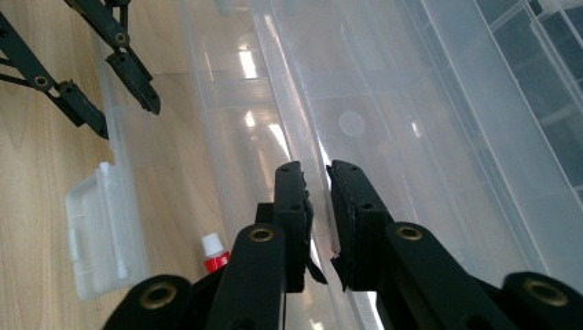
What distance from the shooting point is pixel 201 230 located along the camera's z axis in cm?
25.7

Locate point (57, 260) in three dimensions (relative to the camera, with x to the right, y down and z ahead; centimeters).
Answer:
(-17.1, 7.0, 21.7)

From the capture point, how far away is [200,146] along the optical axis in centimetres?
28.2

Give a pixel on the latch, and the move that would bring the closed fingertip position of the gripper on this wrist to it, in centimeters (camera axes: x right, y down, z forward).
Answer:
(95,233), offset (-12.9, 3.5, 7.1)

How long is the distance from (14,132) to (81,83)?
0.212 feet

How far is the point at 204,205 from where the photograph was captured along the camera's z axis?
265 millimetres

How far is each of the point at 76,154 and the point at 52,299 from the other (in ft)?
0.359

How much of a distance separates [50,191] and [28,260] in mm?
51

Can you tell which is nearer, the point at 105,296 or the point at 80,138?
the point at 105,296

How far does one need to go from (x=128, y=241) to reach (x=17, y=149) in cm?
16.4

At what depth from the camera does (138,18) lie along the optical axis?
1.003 feet

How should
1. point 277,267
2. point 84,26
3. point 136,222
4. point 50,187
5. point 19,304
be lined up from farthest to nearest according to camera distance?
point 84,26 → point 50,187 → point 19,304 → point 136,222 → point 277,267

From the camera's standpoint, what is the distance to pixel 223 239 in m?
0.261

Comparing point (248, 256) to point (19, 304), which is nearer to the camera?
point (248, 256)

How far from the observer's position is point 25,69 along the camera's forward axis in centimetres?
14.9

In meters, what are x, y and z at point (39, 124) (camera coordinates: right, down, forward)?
(-0.207, -0.033, 0.243)

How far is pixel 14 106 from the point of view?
242mm

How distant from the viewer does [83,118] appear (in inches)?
6.69
